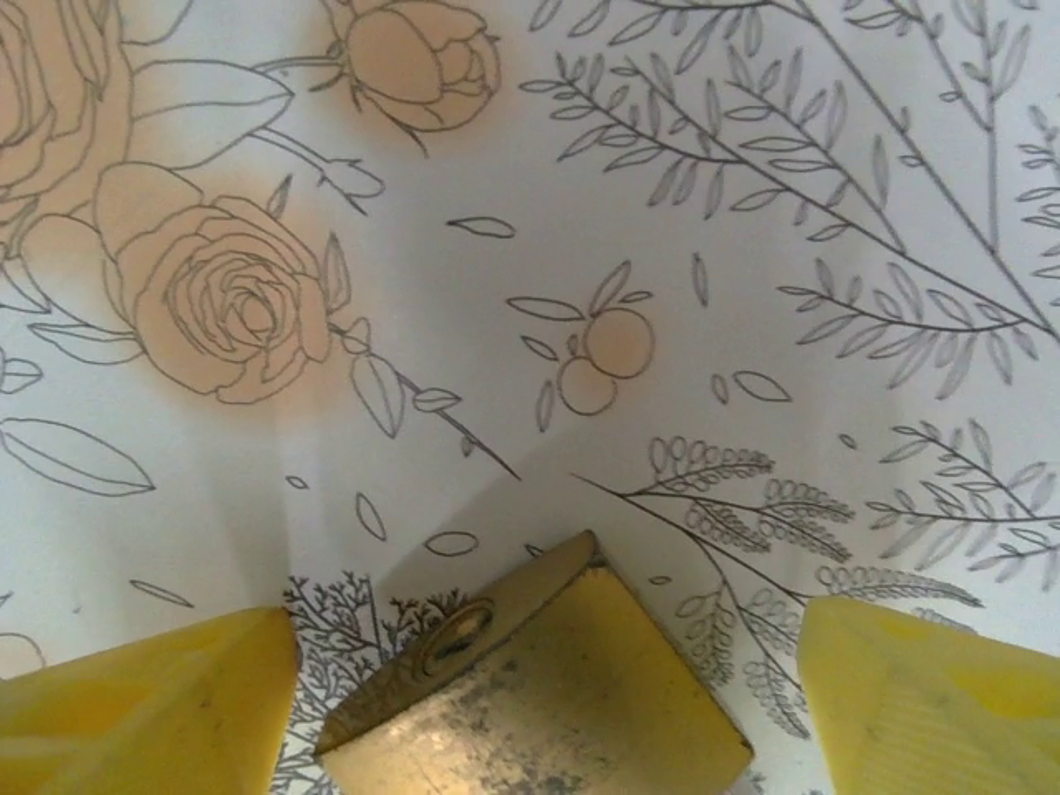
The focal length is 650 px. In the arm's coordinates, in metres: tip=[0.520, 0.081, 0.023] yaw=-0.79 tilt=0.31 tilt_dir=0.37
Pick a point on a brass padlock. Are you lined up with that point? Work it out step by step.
Brass padlock: at (555, 719)
Where the gripper would land: (548, 634)
Gap right in the picture ~ -0.001 m
Gap up in the picture ~ -0.002 m
Picture right, in the arm's axes = (cos(yaw), sin(yaw)) = (cos(-0.79), sin(-0.79)) = (0.704, -0.710)
Picture up, in the arm's axes = (-sin(yaw), cos(yaw)) = (0.710, 0.704)
Move = gap right * picture right + gap up * picture up = -0.001 * (0.704, -0.710) + (-0.002) * (0.710, 0.704) = (-0.002, -0.001) m
Target = tip + move = (0.520, 0.081) + (-0.002, -0.001) = (0.518, 0.080) m
Length of the move = sqrt((-0.002)**2 + (-0.001)**2) = 0.002 m
Lined up (within 0.02 m)? 0.002 < 0.02, so yes
